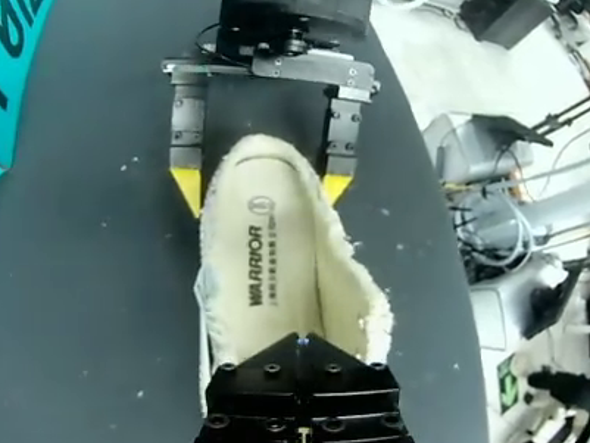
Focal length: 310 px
pixel [508, 153] depth (from camera) = 901 mm
pixel [242, 178] z-depth = 190 mm
camera range to pixel [500, 278] = 824 mm
depth of pixel [143, 349] = 188 mm
farther from camera (pixel [546, 334] vs pixel [486, 214]) = pixel [546, 334]
pixel [174, 376] camera range = 188 mm
